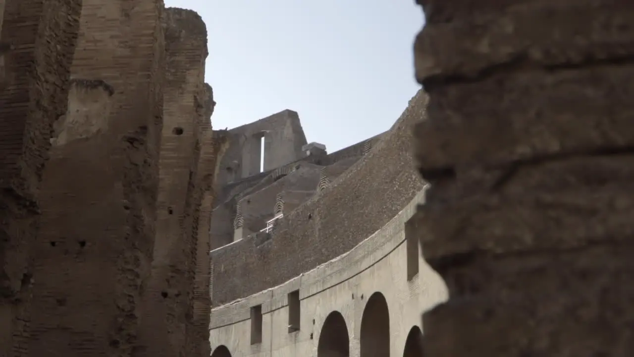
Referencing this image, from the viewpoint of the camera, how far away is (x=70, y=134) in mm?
8469

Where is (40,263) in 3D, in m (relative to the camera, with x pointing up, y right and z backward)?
(-0.75, -2.42, -7.73)

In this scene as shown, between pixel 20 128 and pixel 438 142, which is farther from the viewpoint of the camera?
pixel 20 128

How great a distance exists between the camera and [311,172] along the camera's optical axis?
1271 inches

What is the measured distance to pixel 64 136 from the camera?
27.6 feet

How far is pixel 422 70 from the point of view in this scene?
7.34 feet

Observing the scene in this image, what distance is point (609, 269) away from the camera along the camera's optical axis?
1906 millimetres

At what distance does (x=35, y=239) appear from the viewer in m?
6.52

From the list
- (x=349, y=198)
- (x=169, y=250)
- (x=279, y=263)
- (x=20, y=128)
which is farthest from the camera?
(x=279, y=263)

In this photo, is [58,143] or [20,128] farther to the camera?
[58,143]

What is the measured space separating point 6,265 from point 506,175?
4720 mm

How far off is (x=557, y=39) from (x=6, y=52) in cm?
524

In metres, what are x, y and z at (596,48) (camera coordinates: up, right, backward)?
(0.30, 0.65, -2.06)

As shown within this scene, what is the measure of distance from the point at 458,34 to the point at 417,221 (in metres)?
0.48

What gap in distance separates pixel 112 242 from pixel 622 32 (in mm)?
6500

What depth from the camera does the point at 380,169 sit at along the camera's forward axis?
57.3 feet

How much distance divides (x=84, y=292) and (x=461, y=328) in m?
6.25

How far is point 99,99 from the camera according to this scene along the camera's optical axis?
8602 mm

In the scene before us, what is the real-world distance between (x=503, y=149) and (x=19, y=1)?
5416 mm

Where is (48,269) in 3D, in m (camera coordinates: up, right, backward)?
(-0.80, -2.35, -7.71)

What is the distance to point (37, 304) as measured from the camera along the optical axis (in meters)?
7.59

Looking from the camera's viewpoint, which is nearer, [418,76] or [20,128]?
[418,76]

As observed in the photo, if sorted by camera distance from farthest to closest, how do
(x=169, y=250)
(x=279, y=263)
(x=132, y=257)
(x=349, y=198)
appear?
(x=279, y=263), (x=349, y=198), (x=169, y=250), (x=132, y=257)
